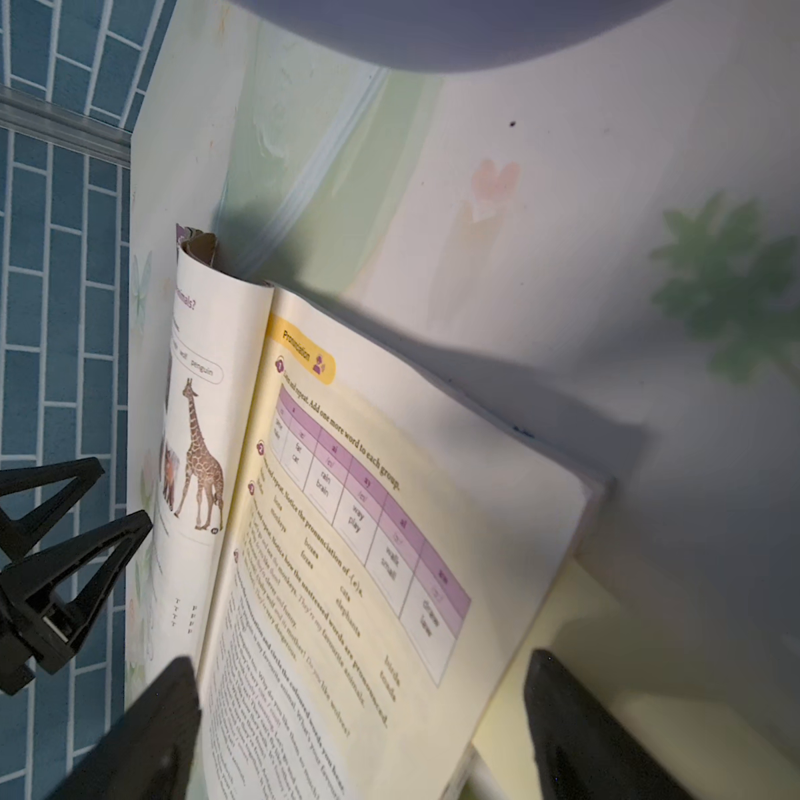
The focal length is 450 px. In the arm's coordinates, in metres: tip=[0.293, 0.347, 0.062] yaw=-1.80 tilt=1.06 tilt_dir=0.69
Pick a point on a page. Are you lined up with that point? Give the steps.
Page: at (407, 521)
Going straight down, the gripper lands at: (489, 624)
Offset right in the image: about -0.027 m
Offset up in the image: about 0.022 m
Image right, in the arm's axes = (cos(yaw), sin(yaw)) = (cos(-1.80), sin(-1.80)) = (-0.227, -0.974)
Image up, in the arm's axes = (-sin(yaw), cos(yaw)) = (0.974, -0.227)
Move = offset right * image right + offset up * image up = -0.027 * (-0.227, -0.974) + 0.022 * (0.974, -0.227) = (0.028, 0.021) m
New position = tip + move = (0.293, 0.347) + (0.028, 0.021) = (0.321, 0.368) m
Length of the move = sqrt(0.028^2 + 0.021^2) = 0.035 m
Lined up (within 0.02 m)? 0.035 >= 0.02, so no
